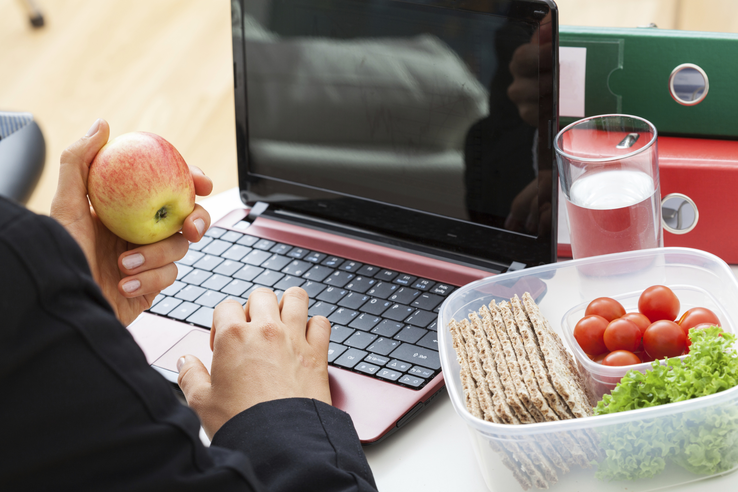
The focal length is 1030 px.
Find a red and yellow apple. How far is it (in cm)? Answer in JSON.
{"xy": [140, 187], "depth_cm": 75.1}
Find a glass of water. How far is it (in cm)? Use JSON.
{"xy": [610, 184], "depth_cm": 78.7}
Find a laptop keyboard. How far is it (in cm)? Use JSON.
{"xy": [334, 291], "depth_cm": 86.4}
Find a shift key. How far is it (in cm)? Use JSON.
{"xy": [417, 355], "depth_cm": 77.3}
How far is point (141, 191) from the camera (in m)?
0.75
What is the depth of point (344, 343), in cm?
79.9
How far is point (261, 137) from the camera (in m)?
0.98
